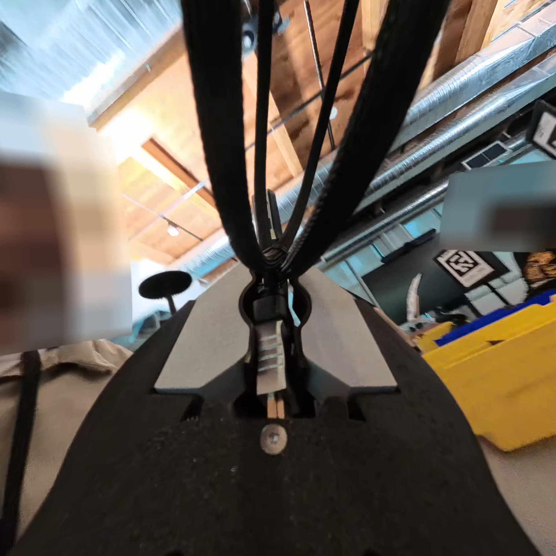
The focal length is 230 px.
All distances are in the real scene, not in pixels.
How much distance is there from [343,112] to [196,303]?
12.302 feet

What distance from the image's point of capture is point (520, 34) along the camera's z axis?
2.542 m

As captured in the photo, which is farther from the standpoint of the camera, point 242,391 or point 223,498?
point 242,391

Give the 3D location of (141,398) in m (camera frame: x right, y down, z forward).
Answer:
(-0.036, 0.032, 0.061)

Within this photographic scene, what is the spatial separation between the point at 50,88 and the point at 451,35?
403.5cm

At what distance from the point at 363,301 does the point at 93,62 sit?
73.79 inches

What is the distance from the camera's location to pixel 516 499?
0.206 metres

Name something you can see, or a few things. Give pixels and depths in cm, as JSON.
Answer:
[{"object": "grey ridged HDMI plug", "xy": [269, 355], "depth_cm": 8.5}]

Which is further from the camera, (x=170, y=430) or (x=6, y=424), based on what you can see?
(x=6, y=424)

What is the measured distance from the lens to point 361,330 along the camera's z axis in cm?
8.1

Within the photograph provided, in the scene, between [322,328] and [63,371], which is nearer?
[322,328]

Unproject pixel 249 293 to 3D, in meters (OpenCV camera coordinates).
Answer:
(-0.012, 0.007, 0.100)

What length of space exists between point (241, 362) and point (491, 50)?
430.6 centimetres

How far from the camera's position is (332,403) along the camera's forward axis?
0.059 meters

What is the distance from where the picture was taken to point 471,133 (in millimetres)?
3307

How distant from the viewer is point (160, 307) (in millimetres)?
3433

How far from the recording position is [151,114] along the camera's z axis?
1.738m

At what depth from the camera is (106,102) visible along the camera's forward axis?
4.972 ft
